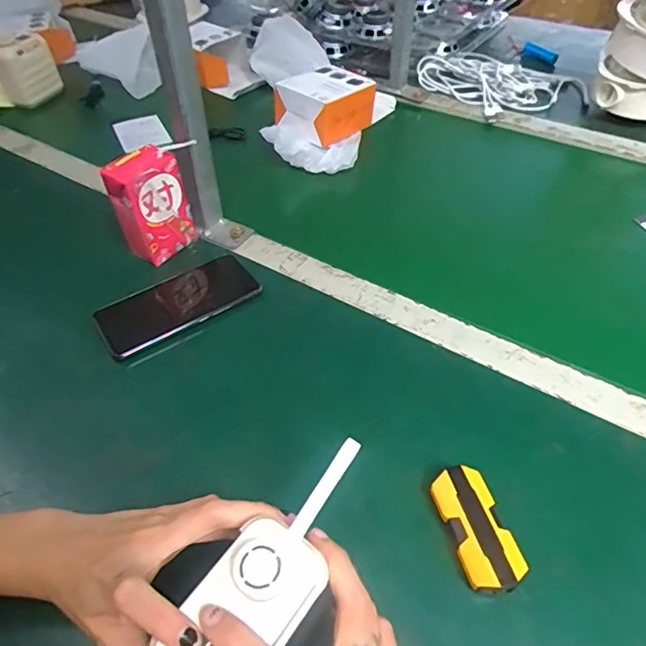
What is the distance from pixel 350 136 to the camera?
73.8 centimetres

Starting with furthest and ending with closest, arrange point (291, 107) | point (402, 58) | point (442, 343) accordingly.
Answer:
point (402, 58) > point (291, 107) > point (442, 343)

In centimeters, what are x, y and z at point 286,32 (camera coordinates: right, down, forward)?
(-6.2, -49.5, 84.4)

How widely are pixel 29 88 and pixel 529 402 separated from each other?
1069 mm

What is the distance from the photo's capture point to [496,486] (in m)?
0.363

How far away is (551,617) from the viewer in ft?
1.009

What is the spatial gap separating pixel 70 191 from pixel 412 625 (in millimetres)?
702

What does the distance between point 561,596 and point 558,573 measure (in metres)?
0.014

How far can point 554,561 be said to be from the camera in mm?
329

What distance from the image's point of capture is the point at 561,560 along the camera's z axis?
12.97 inches

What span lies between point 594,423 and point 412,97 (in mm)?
618

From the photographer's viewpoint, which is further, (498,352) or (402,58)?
(402,58)

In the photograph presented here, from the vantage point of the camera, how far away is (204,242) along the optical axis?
566 mm

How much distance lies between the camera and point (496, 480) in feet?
1.203

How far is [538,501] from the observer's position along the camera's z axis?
1.170ft

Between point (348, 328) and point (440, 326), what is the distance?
0.290 ft

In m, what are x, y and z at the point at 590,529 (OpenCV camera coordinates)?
(0.184, 0.142, 0.341)

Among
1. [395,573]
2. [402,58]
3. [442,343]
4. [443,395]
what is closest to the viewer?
[395,573]

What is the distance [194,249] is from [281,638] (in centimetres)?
42.8

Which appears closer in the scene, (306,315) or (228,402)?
(228,402)

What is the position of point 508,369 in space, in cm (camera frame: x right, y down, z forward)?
(16.6, 4.2, 44.3)

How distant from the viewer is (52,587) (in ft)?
0.925

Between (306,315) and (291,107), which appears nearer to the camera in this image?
(306,315)
